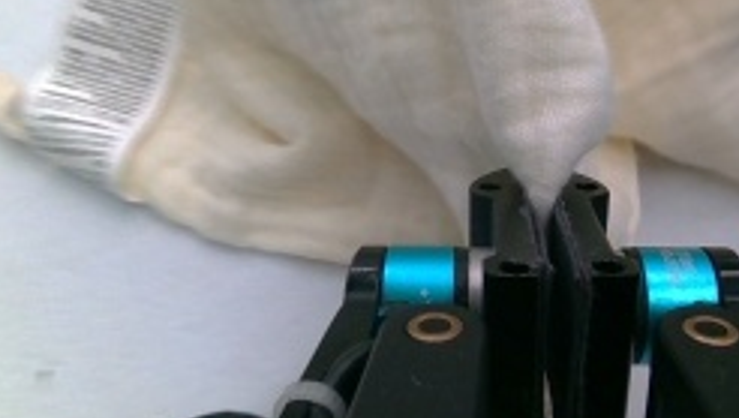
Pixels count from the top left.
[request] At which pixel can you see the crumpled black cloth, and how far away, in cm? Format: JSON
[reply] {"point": null, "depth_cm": null}
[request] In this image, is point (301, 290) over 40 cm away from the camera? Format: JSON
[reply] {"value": false}
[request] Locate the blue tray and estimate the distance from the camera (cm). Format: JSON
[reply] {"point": null, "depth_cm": null}
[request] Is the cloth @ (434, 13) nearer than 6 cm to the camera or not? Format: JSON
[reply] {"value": false}
